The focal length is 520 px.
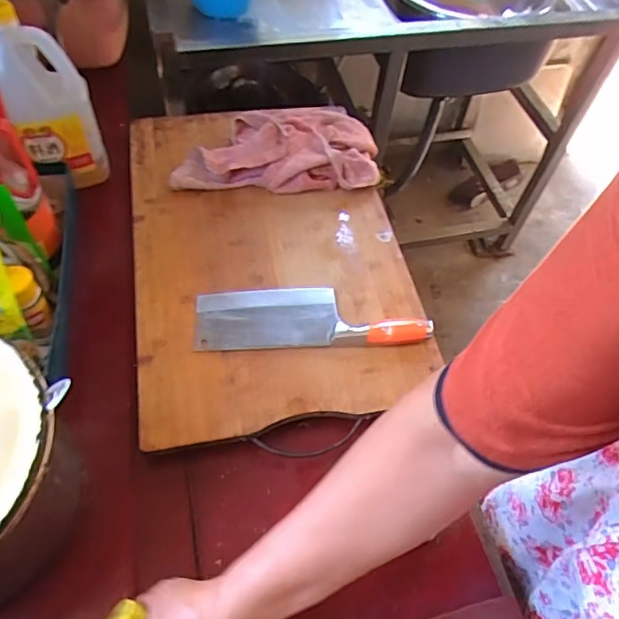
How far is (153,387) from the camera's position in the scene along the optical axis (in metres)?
0.59

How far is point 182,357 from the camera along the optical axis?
0.62 metres

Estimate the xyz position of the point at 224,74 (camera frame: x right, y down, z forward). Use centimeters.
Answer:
(-17.9, -49.3, 108.4)

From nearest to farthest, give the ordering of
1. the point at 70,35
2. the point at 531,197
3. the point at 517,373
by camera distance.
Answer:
the point at 517,373, the point at 70,35, the point at 531,197

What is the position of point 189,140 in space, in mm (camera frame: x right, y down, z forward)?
(-180, -253, 774)

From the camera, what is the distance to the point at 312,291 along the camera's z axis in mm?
674

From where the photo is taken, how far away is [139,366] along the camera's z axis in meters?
0.60

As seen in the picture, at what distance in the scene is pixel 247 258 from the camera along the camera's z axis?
2.307 feet

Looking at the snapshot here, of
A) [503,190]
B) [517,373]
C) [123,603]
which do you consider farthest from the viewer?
[503,190]

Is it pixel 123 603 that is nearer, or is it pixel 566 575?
pixel 123 603

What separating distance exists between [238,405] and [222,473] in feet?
0.26

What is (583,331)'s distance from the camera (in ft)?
0.78

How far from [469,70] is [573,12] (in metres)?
0.23

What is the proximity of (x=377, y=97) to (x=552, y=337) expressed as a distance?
1035 mm

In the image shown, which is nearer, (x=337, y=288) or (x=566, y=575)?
(x=566, y=575)

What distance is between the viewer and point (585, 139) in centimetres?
164.4

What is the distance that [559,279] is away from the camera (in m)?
0.25

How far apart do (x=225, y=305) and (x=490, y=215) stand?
3.915ft

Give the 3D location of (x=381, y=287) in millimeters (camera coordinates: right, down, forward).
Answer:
(96, -30, 694)

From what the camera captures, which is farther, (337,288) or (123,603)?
(337,288)

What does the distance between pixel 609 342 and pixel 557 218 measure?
63.18 inches

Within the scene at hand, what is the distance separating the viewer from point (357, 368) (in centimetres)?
62.6

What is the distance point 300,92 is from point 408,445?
1091 mm
